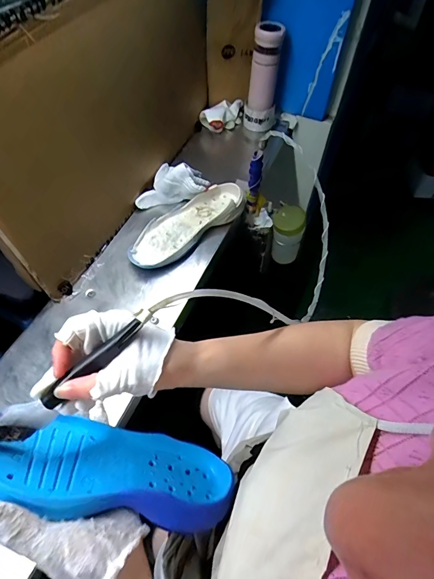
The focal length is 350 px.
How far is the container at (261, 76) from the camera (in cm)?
88.5
